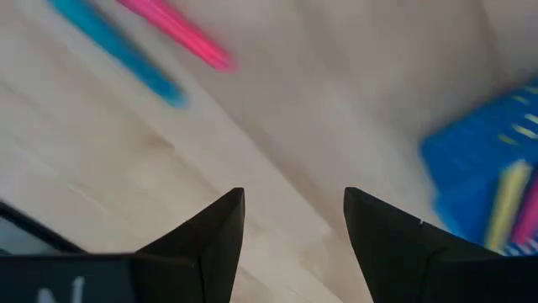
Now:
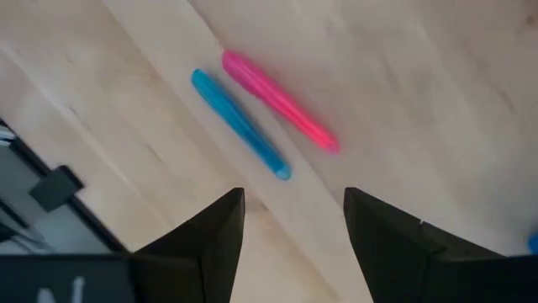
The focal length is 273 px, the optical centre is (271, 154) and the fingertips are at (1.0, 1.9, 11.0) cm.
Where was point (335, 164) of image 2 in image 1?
[231, 82]
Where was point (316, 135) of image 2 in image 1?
[205, 52]
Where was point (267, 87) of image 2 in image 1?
out of view
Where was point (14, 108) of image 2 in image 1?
out of view
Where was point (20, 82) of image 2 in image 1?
out of view
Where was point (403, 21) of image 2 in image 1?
out of view
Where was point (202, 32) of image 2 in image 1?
out of view
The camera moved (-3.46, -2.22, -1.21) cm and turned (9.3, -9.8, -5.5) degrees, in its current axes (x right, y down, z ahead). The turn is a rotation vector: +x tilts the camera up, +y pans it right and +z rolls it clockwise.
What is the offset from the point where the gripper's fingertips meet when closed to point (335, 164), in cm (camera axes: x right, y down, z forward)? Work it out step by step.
In image 1: (231, 82)
Lens distortion: small
Without the rotation = (231, 82) rotated by (-9.3, 9.8, 5.5) degrees = (283, 127)
Parallax in x = 283 − 335 = -52 px
Pixels from centre = 283 − 271 = 12 px
Depth = (focal length × move right − pixels from centre × move ahead) ÷ parallax = (273 × (-3.46) − 12 × (-1.21)) ÷ (-52) = (-944.58 − (-14.52)) ÷ (-52) = -930.06 ÷ (-52) = 17.9 cm
Right of the camera = (x − centre x) × depth ÷ focal length = (335 − 271) × 17.9 ÷ 273 = 4.2 cm
Down from the camera = (y − centre y) × depth ÷ focal length = (164 − 154) × 17.9 ÷ 273 = 0.7 cm
Offset = (right, down, depth) − fingertips = (4.2, 0.7, 17.9) − (1.0, 1.9, 11.0) = (3.2, -1.2, 6.9) cm
Between the fingers? no
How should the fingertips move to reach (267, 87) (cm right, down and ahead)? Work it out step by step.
In image 1: out of view, so can't triangulate
Depth ≈ 15.8 cm
Right of the camera = (x − centre x) × depth ÷ focal length = (267 − 271) × 15.8 ÷ 273 = -0.2 cm
Down from the camera = (y − centre y) × depth ÷ focal length = (87 − 154) × 15.8 ÷ 273 = -3.9 cm
Offset = (right, down, depth) − fingertips = (-0.2, -3.9, 15.8) − (1.0, 1.9, 11.0) = (-1.2, -5.8, 4.8) cm
Between the fingers? no
